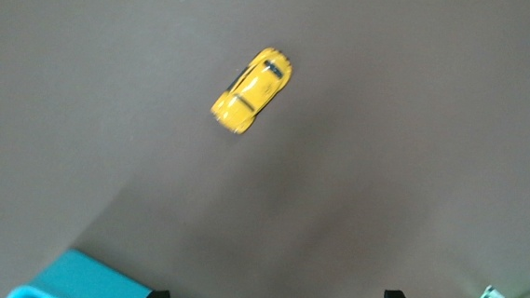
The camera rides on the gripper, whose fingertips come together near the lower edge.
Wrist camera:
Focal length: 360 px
After going 60 centimetres forward, am I still short of the yellow beetle car at (267, 73)?
[a] No [b] Yes
[a]
In the wrist camera image, what side-to-side and up-down translation aligns the tool tip with the yellow beetle car at (267, 73)?
[a] 2.5 centimetres to the left / 13.5 centimetres down [b] 2.5 centimetres to the right / 13.5 centimetres up [c] 2.5 centimetres to the right / 13.5 centimetres down [d] 2.5 centimetres to the left / 13.5 centimetres up
[d]
